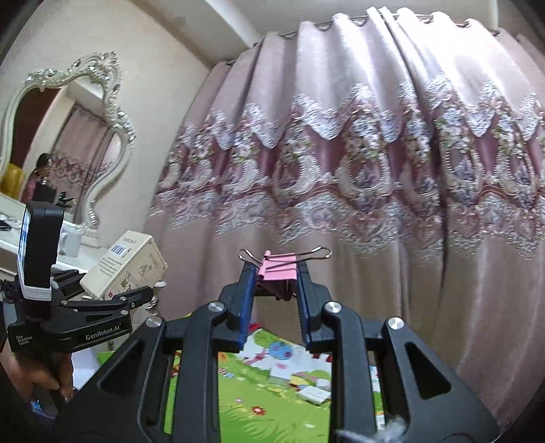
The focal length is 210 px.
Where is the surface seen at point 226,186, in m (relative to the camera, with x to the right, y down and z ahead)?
(-0.203, -0.111, 0.854)

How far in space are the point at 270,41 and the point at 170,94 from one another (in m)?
0.737

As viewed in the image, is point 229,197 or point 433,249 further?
point 229,197

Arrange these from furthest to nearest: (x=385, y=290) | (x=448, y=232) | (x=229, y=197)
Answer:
(x=229, y=197) → (x=385, y=290) → (x=448, y=232)

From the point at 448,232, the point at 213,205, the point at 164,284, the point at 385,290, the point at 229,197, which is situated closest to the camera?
the point at 448,232

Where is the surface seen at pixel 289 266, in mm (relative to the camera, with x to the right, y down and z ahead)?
(8, 30, 114)

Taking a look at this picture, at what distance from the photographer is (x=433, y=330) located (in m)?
0.433

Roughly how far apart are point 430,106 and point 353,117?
0.308 meters

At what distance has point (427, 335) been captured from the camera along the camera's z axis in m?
0.443

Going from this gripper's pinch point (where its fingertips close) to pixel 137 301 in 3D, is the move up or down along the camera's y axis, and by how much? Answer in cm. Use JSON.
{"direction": "down", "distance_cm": 4.9}

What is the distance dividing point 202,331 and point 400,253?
658 mm

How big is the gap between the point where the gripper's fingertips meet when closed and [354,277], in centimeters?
57.0

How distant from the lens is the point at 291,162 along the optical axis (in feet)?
2.507

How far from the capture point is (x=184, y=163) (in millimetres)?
1041

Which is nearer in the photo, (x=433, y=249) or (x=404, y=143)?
(x=433, y=249)

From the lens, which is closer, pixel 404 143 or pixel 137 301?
pixel 137 301

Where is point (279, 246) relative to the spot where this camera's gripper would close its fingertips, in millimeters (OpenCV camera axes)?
(17, 86, 619)

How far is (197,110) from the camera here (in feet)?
3.741

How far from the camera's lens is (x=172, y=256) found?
33.33 inches

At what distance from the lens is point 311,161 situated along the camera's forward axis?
750 mm

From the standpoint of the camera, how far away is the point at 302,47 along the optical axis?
864mm

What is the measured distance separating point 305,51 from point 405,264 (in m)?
1.084

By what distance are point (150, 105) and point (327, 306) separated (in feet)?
4.355

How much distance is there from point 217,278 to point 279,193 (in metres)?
0.419

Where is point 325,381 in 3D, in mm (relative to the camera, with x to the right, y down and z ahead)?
(151, 506, 462)

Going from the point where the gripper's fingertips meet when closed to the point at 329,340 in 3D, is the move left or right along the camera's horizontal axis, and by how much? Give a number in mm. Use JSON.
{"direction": "right", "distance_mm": 19}

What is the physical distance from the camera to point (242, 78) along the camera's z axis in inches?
40.88
